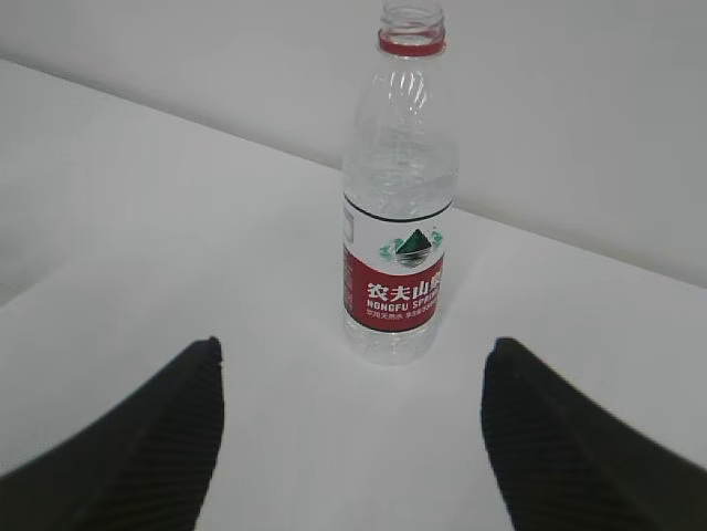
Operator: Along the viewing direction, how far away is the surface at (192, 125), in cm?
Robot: 61.8 cm
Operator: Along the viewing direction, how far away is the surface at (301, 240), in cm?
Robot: 46.6 cm
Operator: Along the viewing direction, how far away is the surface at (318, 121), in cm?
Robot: 55.6 cm
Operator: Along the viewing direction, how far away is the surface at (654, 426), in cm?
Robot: 33.1 cm
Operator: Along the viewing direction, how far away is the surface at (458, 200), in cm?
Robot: 52.1 cm
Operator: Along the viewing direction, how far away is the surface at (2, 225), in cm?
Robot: 47.6 cm
